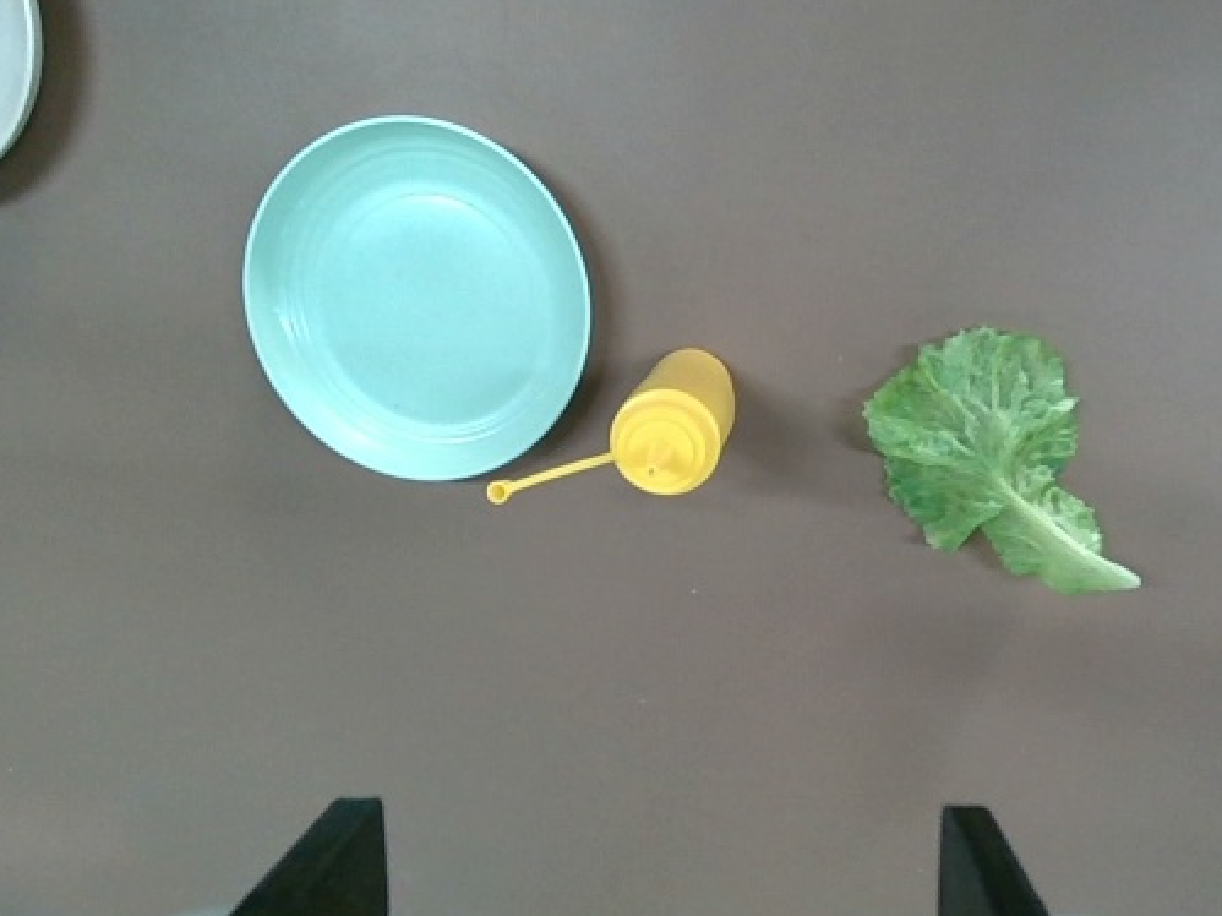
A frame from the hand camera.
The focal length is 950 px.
**Question:** I'm curious how wide the mint green plate at x=417, y=297 is. Report lengths in meters. Reply in plain English.
**Answer:** Around 0.199 m across.

**Question:** which is nearer, the yellow squeeze bottle at x=672, y=424 or the mint green plate at x=417, y=297
Reply in plain English.
**Answer:** I'd say the yellow squeeze bottle.

**Question:** What is the depth value of the crinkled green lettuce leaf at x=985, y=449, in meters? Reply in plain English.
**Answer:** About 0.518 m from the camera.

